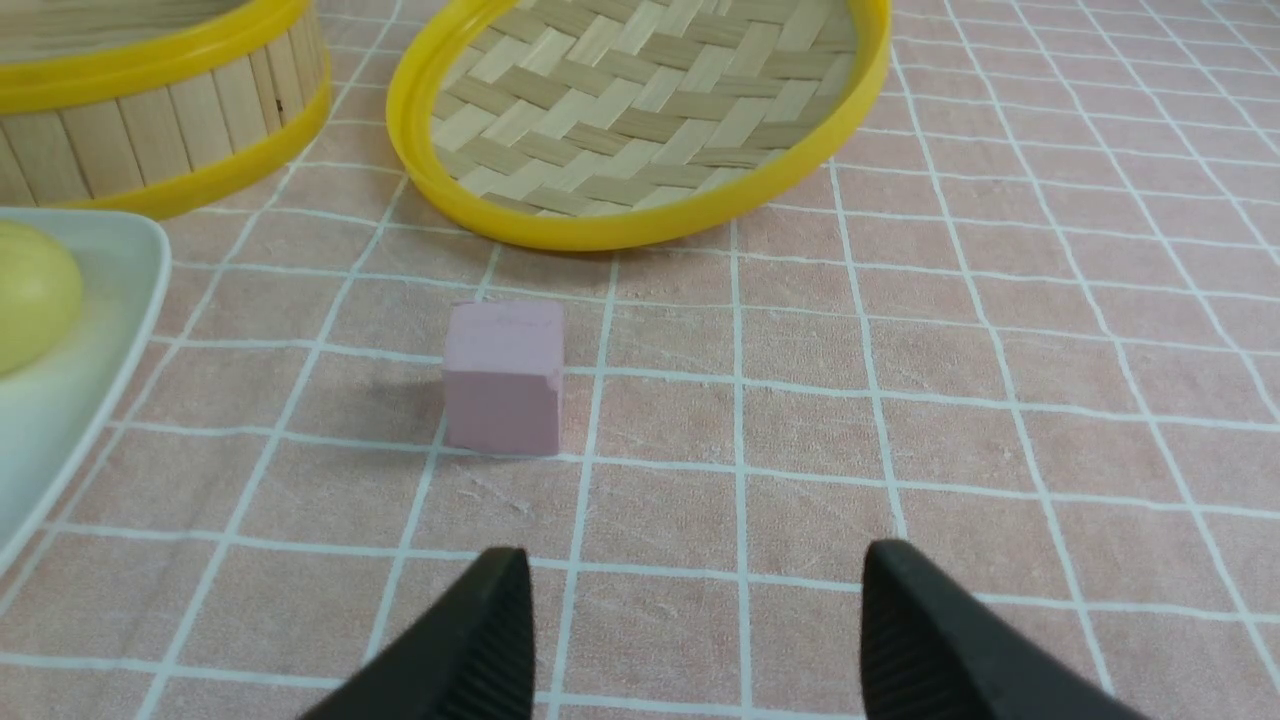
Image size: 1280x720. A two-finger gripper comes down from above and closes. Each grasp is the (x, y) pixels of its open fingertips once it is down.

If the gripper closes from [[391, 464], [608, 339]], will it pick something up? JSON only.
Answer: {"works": true}

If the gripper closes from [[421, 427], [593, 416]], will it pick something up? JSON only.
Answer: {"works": true}

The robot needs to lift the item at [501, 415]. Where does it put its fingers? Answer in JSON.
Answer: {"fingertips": [[421, 394], [596, 397]]}

